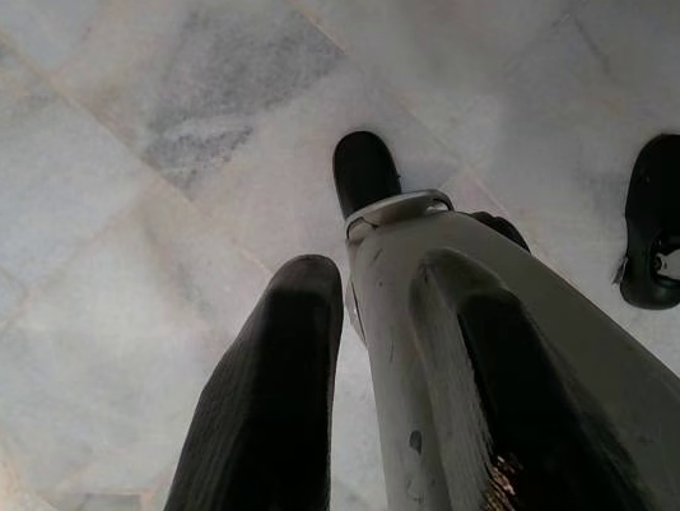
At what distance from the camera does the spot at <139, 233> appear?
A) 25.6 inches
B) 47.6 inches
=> A)
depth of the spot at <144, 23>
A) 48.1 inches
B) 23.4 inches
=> B)
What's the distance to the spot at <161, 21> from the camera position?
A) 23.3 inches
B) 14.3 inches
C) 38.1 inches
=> A)
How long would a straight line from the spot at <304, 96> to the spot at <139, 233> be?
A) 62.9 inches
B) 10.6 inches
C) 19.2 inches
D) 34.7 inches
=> B)
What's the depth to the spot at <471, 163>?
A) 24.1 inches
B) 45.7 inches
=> A)
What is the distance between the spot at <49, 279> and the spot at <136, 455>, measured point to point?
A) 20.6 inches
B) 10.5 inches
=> B)
